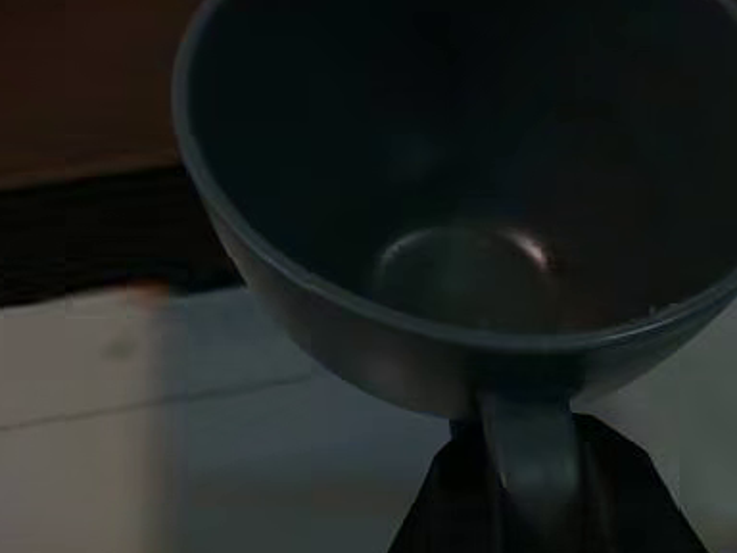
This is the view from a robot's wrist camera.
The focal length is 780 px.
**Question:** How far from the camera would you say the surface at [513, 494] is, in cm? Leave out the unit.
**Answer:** 8.2

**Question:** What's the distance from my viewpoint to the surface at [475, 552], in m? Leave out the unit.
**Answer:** 0.072

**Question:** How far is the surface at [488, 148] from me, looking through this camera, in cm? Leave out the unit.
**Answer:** 16.6

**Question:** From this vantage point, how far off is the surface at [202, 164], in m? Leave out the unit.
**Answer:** 0.095

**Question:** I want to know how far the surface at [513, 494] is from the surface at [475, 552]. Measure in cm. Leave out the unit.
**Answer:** 1.2

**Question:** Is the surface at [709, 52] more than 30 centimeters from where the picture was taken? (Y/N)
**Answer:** N

